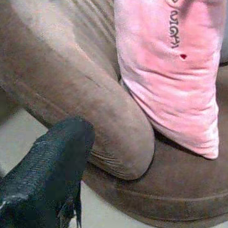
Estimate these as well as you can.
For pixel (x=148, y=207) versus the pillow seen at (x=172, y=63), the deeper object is pixel (x=148, y=207).
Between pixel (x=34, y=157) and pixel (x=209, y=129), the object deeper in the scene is pixel (x=209, y=129).
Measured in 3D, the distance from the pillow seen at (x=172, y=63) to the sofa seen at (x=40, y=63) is 8.0 inches.
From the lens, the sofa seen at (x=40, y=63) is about 15.5 inches away.
